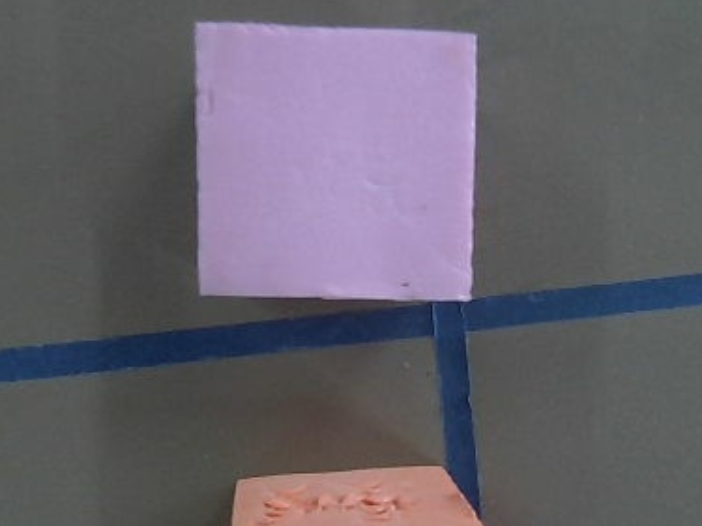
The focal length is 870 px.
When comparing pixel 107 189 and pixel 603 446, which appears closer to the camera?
pixel 107 189

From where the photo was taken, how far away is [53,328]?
24.8 cm

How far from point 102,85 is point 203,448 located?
0.108 m

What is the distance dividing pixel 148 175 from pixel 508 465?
0.138m

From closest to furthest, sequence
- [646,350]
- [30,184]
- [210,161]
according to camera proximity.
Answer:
[210,161]
[30,184]
[646,350]

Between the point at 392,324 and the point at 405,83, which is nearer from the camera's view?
the point at 405,83

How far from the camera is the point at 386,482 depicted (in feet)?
0.810

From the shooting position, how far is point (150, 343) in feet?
0.823

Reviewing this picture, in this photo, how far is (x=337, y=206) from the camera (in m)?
0.196

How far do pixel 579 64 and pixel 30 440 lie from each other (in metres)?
0.195

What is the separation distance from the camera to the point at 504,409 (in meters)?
0.264

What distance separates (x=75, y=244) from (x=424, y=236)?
0.350 ft

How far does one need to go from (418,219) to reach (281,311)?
71mm

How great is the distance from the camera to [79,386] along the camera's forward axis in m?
0.250

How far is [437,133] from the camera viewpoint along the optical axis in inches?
7.77

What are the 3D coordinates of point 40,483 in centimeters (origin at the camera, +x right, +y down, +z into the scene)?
(-9.0, 6.4, 25.1)

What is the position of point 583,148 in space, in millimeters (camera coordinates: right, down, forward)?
(70, -34, 262)

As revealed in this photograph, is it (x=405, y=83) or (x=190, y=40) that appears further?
(x=190, y=40)

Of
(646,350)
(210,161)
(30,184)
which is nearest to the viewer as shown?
(210,161)

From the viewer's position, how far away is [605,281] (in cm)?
26.5

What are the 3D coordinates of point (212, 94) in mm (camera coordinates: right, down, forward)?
(-30, -37, 192)

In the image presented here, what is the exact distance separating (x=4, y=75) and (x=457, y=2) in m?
0.130

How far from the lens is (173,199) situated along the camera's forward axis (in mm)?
249
